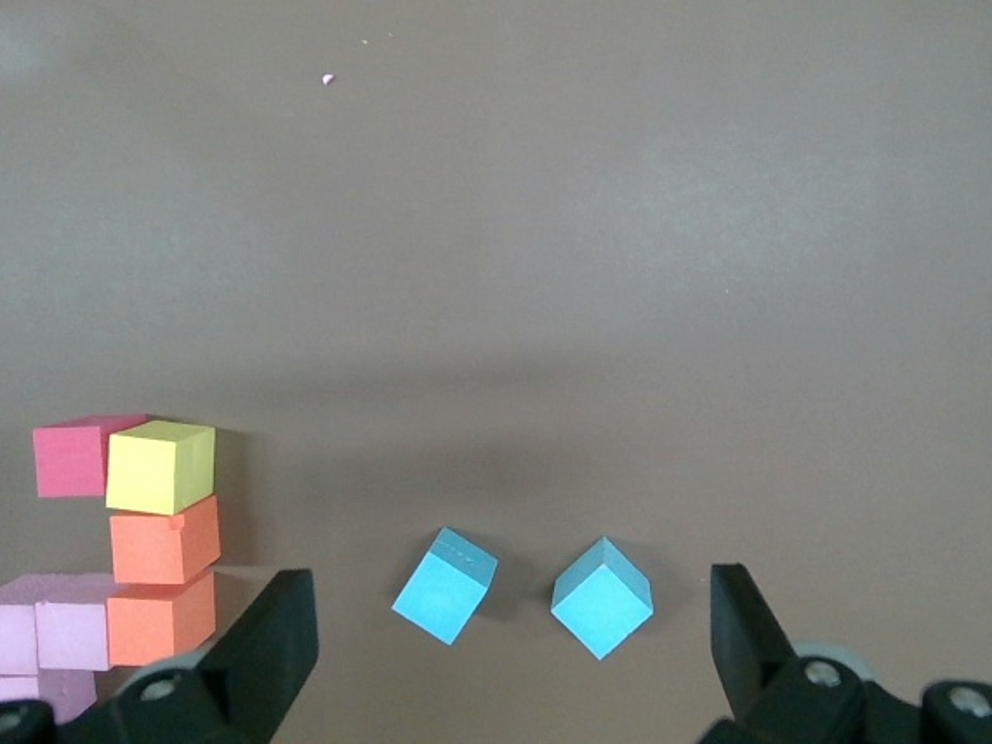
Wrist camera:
### By how much, and which way, is the light blue cube @ (445, 588) off to the side of the gripper?
A: right: 8.0 centimetres
B: left: 8.0 centimetres
B: left: 8.0 centimetres

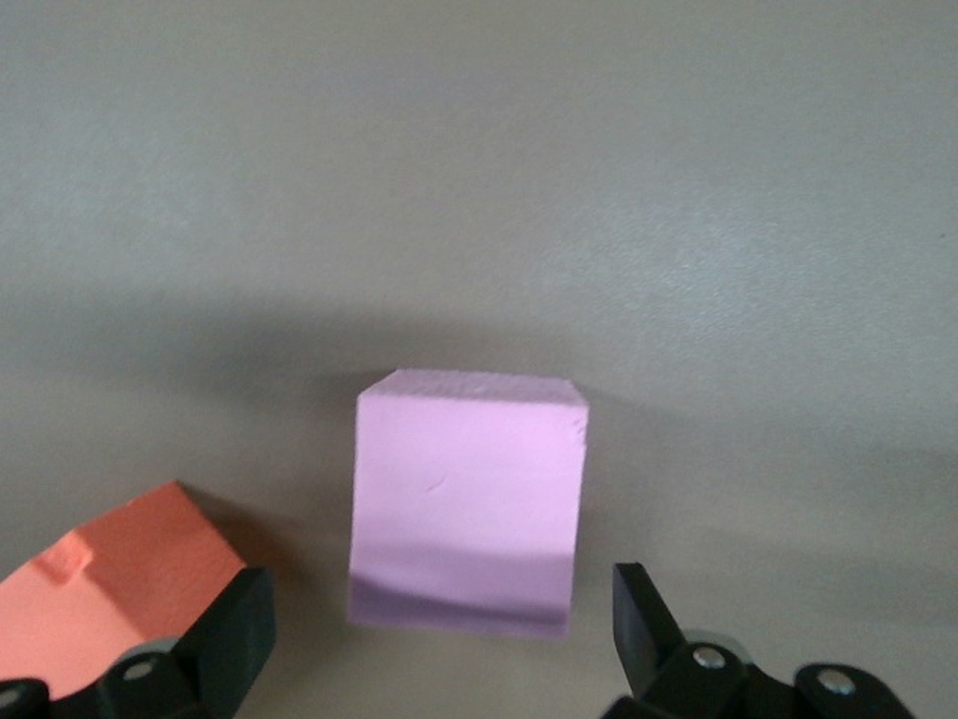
### By how much, and which way, is the orange block @ (135, 575) off to the side of the gripper?
A: right: 9.4 centimetres
B: left: 9.4 centimetres
B: left: 9.4 centimetres

